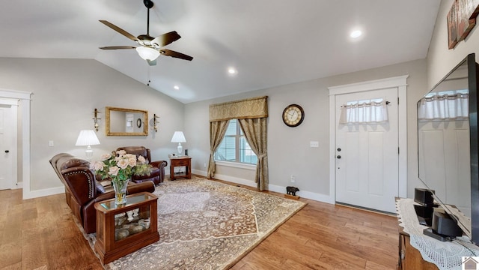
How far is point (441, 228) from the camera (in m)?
1.113
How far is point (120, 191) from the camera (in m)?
2.072
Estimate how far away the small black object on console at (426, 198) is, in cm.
159.1
